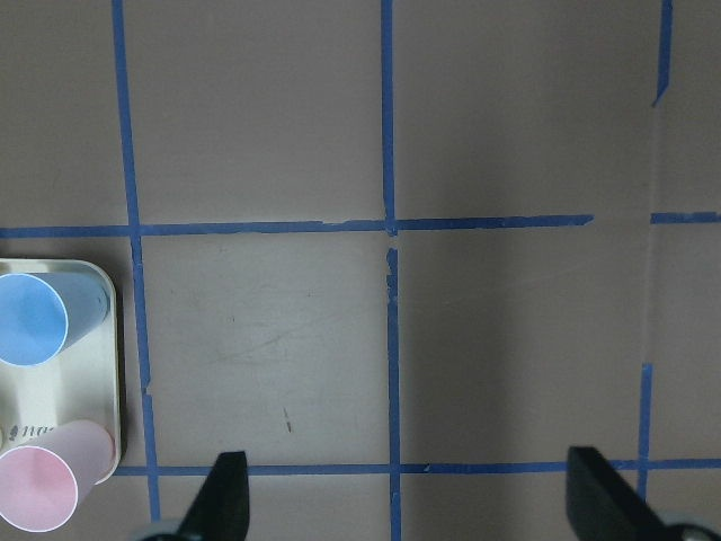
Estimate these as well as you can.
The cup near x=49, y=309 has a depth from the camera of 19.2in.
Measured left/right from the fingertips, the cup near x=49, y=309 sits 12.2in to the left.
